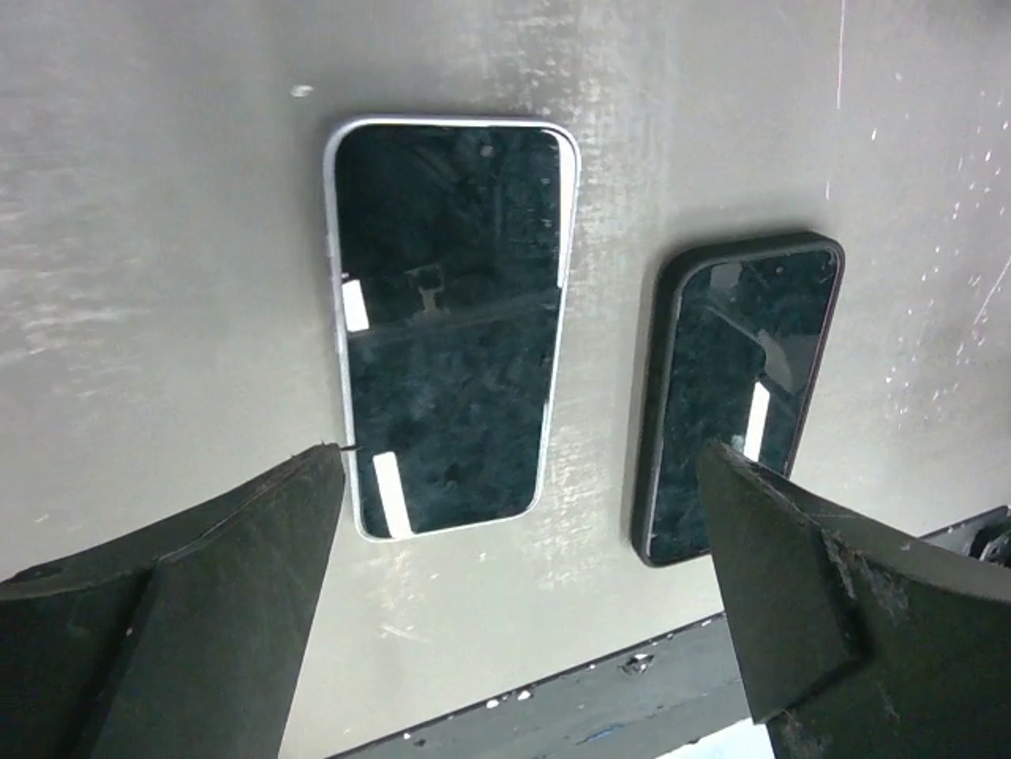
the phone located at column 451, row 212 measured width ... 2.8 inches
